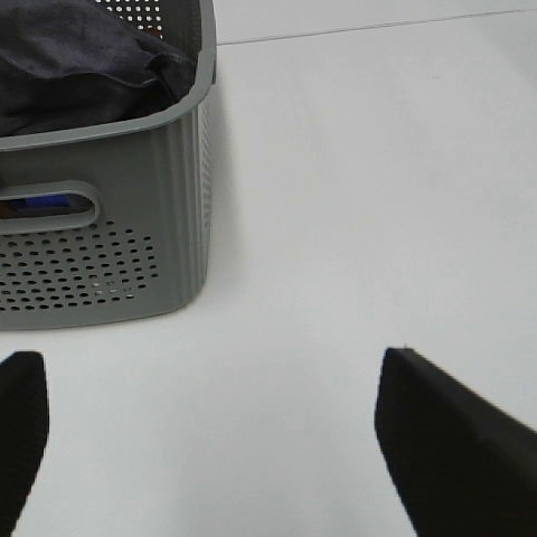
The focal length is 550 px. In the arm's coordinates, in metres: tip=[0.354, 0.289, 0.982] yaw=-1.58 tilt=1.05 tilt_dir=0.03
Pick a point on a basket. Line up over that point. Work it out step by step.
Basket: at (58, 263)
Spot straight below the gripper: below the picture
Gap right in the picture ≈ -0.106 m
Gap up in the picture ≈ 0.165 m
Picture right, in the arm's axes = (cos(yaw), sin(yaw)) = (cos(-1.58), sin(-1.58)) = (-0.009, -1.000)
Picture up, in the arm's axes = (-sin(yaw), cos(yaw)) = (1.000, -0.009)
Move = gap right × picture right + gap up × picture up = -0.106 × (-0.009, -1.000) + 0.165 × (1.000, -0.009) = (0.166, 0.105) m
New position = tip + move = (0.354, 0.289) + (0.166, 0.105) = (0.520, 0.394) m
Distance to move = √(0.166² + 0.105²) = 0.196 m
Lined up already (within 0.02 m)? 0.196 ≥ 0.02, so no
